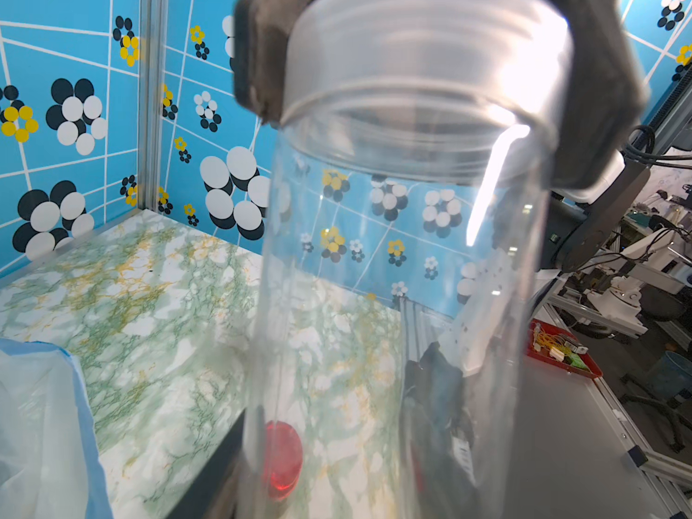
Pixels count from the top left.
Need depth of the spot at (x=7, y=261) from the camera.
520 mm
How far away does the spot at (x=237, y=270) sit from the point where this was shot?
738 mm
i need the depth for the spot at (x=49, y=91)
491 mm
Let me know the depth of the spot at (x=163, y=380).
471 mm
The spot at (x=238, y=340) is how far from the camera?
581 mm
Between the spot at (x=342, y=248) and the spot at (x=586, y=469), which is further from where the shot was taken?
The spot at (x=586, y=469)
